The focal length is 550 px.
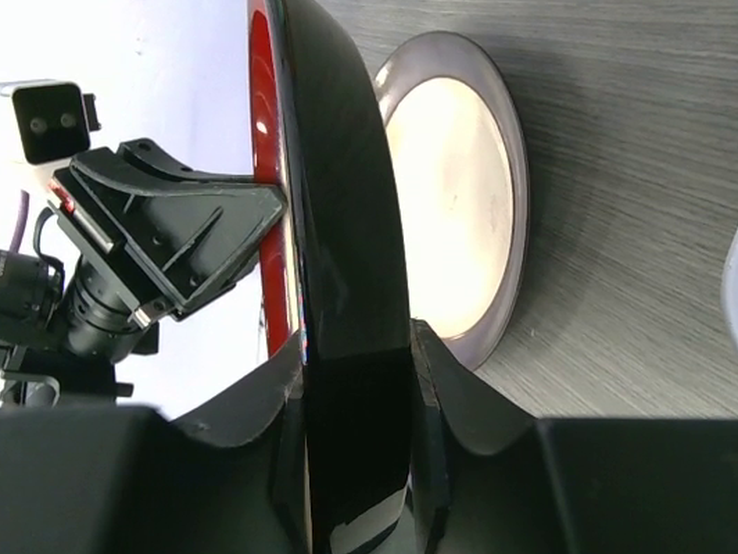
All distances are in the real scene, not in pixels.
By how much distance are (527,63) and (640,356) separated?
16.8 cm

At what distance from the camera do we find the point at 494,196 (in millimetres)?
316

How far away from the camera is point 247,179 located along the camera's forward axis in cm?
27.6

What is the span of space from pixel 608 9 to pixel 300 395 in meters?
0.25

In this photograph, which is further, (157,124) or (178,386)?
(178,386)

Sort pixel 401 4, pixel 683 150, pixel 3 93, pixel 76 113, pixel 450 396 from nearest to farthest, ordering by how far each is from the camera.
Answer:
pixel 450 396
pixel 683 150
pixel 3 93
pixel 76 113
pixel 401 4

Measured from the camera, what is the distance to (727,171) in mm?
206

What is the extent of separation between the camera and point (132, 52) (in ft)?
1.91

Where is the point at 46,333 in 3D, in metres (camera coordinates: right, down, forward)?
(-0.204, 0.036, 0.346)

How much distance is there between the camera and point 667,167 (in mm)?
228

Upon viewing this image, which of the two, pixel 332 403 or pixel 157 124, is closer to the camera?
pixel 332 403

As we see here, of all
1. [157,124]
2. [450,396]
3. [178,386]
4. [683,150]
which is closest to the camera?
[450,396]

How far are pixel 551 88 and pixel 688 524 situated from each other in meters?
0.29

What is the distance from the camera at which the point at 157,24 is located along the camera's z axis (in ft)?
1.90

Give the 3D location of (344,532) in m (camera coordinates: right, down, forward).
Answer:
(-0.005, 0.049, 0.104)

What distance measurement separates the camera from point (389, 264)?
0.10 meters

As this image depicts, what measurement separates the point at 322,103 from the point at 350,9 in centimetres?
45.0

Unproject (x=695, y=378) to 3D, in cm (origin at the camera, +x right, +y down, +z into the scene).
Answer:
(13.6, 4.2, 22.4)

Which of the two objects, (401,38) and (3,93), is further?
(401,38)

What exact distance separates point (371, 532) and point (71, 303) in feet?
0.97

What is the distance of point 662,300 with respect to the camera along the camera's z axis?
235 millimetres

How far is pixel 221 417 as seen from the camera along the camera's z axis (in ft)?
0.26

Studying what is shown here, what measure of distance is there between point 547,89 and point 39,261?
32.3 centimetres
